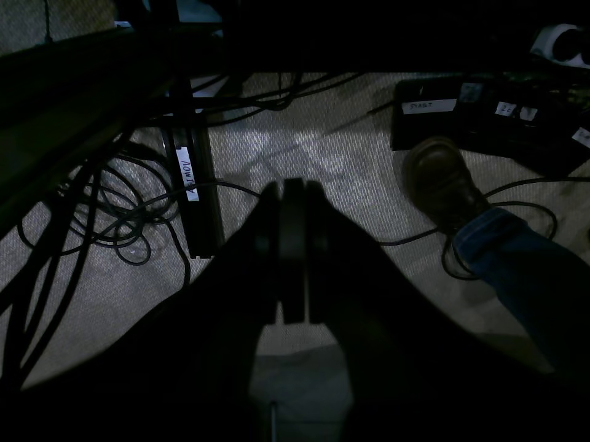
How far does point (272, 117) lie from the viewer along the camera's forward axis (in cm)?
58.0

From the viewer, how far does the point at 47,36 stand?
55.3 cm

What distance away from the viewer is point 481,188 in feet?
2.006

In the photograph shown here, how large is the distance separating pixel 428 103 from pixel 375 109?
0.088 m

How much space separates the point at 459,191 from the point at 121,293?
729mm

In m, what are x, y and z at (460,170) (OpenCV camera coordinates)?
(0.271, -0.083, 0.532)

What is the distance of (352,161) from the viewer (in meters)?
0.614

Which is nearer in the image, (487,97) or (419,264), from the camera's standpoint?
(487,97)

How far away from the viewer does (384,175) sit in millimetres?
622

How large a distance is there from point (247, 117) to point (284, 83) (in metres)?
0.086

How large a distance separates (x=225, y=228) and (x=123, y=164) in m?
0.212

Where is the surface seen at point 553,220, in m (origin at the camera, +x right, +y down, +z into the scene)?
(0.530, -0.001, 0.649)

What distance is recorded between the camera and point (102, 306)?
799mm

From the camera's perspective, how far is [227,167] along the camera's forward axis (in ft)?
2.044

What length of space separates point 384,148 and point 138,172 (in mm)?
444

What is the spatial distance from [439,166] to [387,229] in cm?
18.7

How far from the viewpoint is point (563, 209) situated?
63.2 centimetres

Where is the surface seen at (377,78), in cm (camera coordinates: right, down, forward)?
(13.7, -23.4, 54.5)

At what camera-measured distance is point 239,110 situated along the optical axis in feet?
1.883
